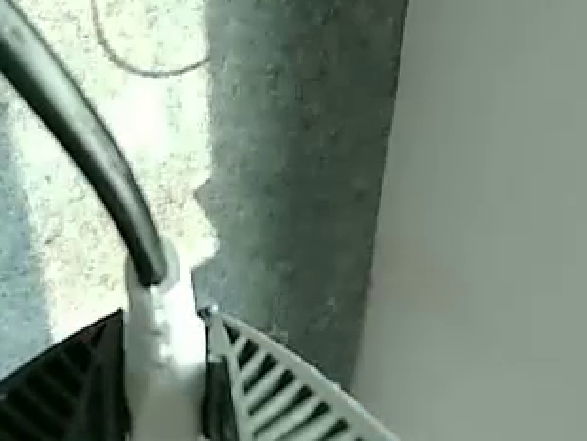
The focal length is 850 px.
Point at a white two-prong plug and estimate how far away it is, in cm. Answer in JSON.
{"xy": [160, 373], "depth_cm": 11.7}
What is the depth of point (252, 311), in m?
0.515
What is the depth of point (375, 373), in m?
0.635
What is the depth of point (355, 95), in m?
0.459
